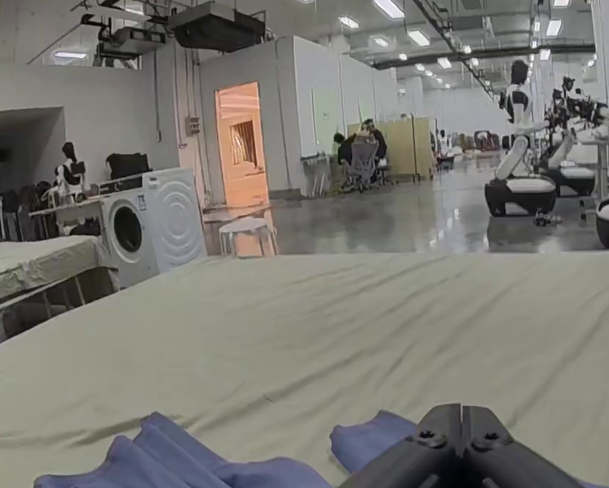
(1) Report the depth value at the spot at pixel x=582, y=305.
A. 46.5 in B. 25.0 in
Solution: B
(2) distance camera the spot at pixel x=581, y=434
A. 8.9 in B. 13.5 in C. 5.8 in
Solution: B
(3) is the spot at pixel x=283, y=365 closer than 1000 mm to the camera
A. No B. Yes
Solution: B
